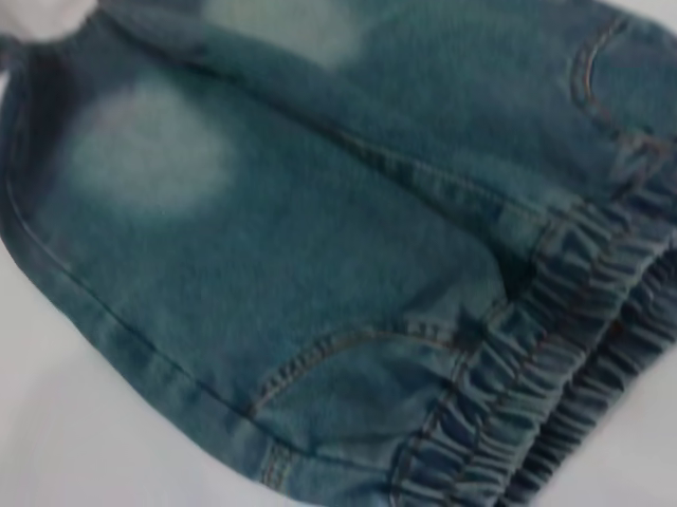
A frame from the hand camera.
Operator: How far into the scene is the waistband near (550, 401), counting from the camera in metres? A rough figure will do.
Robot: 0.26 m
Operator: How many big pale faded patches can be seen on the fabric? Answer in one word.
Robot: Two
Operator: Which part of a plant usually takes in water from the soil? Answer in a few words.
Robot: The roots
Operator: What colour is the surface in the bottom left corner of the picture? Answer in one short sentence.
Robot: The surface there is white.
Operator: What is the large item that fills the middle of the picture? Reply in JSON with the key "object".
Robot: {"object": "pair of jeans"}
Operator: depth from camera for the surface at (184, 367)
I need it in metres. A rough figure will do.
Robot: 0.33 m
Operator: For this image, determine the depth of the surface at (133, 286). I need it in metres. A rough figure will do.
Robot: 0.37 m
